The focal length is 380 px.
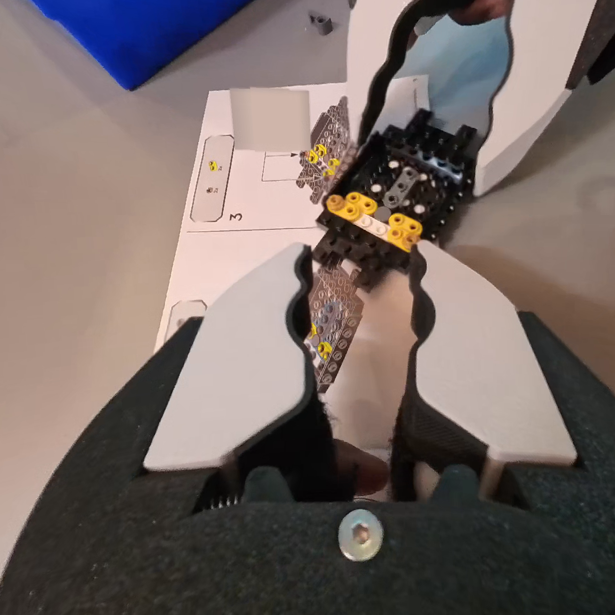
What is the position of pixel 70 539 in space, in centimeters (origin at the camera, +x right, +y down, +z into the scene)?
(-3.2, 3.2, 6.3)

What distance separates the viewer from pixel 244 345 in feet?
0.29

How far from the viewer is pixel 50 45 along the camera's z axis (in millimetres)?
278

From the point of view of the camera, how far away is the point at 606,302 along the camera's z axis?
140 mm

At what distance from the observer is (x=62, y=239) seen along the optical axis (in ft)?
0.72

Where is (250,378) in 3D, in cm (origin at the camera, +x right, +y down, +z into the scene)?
(-1.0, 1.4, 8.1)

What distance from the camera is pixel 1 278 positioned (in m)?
0.22

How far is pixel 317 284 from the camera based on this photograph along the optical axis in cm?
17.3

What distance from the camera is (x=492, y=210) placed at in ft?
0.54

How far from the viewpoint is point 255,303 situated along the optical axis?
102mm

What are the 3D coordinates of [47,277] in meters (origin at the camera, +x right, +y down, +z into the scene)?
(-0.128, -0.018, 0.214)

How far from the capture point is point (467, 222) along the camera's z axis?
0.17 metres

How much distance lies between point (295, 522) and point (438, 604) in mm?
20

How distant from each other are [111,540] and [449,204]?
0.16 m
